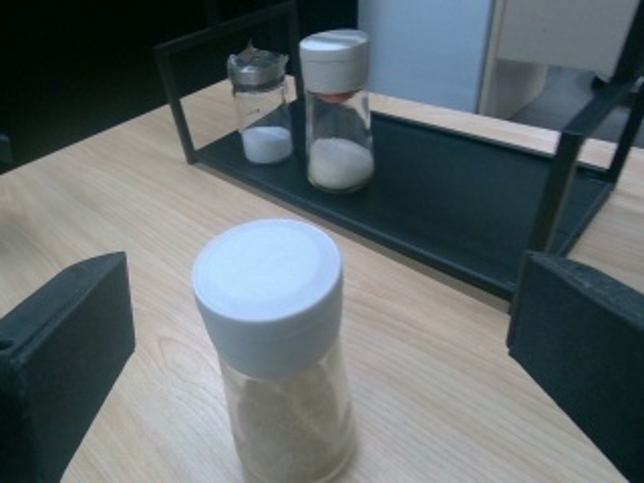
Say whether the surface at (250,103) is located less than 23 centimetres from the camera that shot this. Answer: no
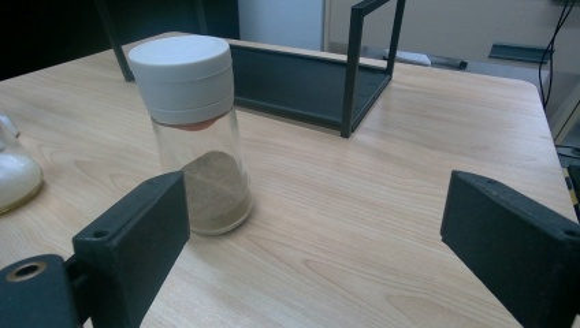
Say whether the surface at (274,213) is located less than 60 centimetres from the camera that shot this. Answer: yes
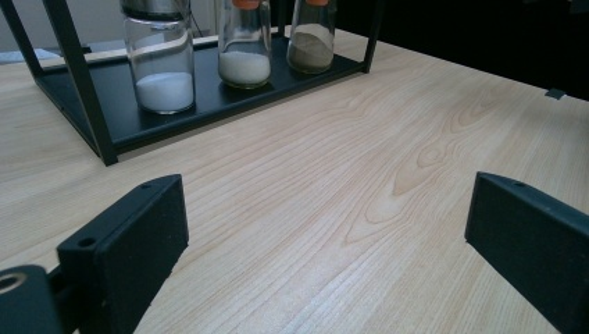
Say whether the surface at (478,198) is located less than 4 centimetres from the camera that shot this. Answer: no
